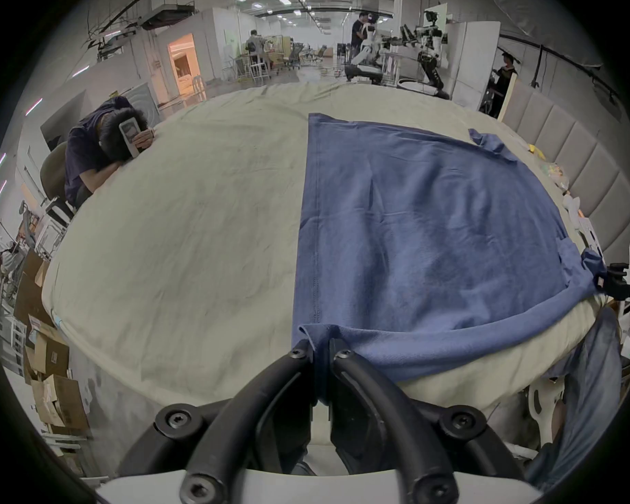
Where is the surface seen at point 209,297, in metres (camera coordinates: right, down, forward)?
(-0.102, 0.044, 0.167)

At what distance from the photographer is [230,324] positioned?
15.4 centimetres

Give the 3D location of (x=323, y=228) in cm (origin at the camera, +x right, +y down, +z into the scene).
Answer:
(0.9, -2.5, 20.4)

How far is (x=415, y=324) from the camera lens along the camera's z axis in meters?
0.143

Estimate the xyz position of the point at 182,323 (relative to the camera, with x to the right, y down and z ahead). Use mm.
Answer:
(-128, 68, 153)

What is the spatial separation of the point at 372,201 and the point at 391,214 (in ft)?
0.093

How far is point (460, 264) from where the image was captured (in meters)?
0.174

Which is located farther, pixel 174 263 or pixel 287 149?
pixel 287 149

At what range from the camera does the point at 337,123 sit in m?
0.353

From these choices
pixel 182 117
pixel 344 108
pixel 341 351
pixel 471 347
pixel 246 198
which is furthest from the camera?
pixel 182 117

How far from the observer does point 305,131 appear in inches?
13.39

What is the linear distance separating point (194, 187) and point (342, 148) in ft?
0.818

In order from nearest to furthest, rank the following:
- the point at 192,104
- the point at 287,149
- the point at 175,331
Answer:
the point at 175,331 → the point at 287,149 → the point at 192,104

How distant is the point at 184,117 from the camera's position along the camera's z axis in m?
0.571

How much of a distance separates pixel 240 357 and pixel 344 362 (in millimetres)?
104

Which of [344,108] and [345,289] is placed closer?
[345,289]

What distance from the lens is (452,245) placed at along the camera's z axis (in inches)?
7.35

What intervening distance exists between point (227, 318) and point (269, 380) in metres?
0.110

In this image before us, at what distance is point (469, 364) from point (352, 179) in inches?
9.94

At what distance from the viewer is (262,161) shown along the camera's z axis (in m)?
0.284

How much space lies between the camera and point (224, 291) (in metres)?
0.171

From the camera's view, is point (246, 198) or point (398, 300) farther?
point (246, 198)

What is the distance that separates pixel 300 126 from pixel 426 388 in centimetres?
46.3
